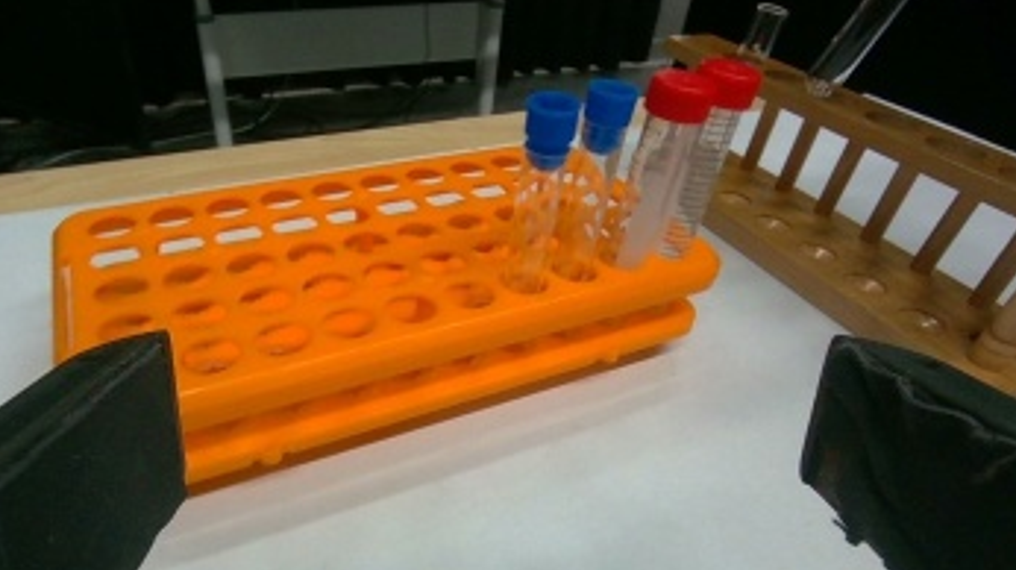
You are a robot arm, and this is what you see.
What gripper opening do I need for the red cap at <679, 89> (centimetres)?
It's about 1.9 cm across.
